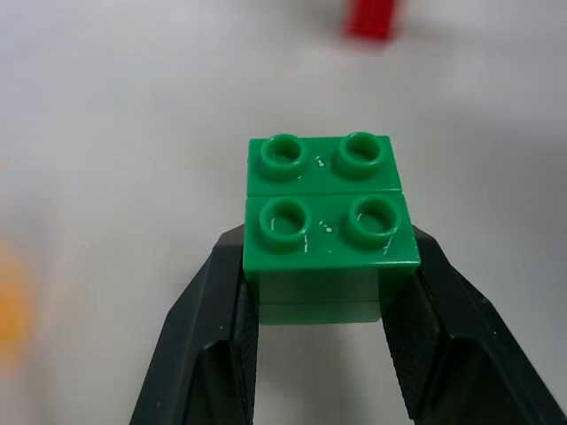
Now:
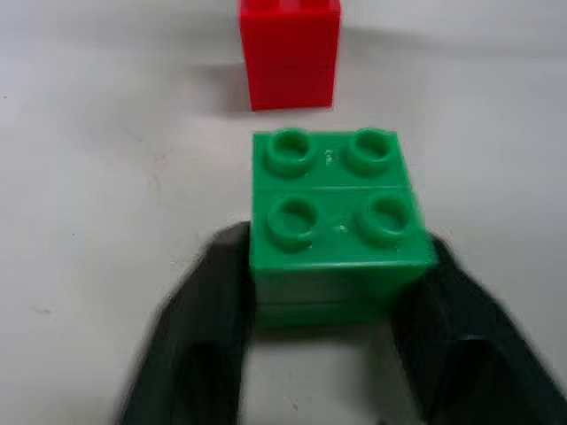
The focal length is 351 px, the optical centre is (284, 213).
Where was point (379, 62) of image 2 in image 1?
[404, 51]
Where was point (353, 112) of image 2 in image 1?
[379, 72]
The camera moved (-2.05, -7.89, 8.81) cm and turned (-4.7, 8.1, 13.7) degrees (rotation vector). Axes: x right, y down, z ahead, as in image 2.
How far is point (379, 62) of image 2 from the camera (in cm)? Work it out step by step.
Match in image 1: (404, 51)
Lens distortion: small
With the camera's turn undone = (404, 51) rotated by (4.7, -8.1, -13.7) degrees = (310, 2)
Parallax in x = 310 - 379 = -69 px
Pixels from centre = 310 - 284 = 26 px
Depth = (focal length · move right - pixels from centre · move ahead) / parallax = (351 · (-2.05) - 26 · 8.81) / (-69) = (-719.55 - 229.06) / (-69) = -948.61 / (-69) = 13.7 cm
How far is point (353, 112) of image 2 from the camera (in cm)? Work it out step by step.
Match in image 1: (379, 72)
Lens distortion: small
With the camera's turn undone = (379, 72) rotated by (4.7, -8.1, -13.7) degrees = (291, 28)
Parallax in y = 28 - 112 = -84 px
Pixels from centre = 28 - 213 = -185 px
Depth = (focal length · move down - pixels from centre · move ahead) / parallax = (351 · (-7.89) - (-185) · 8.81) / (-84) = (-2769.39 - (-1629.85)) / (-84) = -1139.54 / (-84) = 13.6 cm
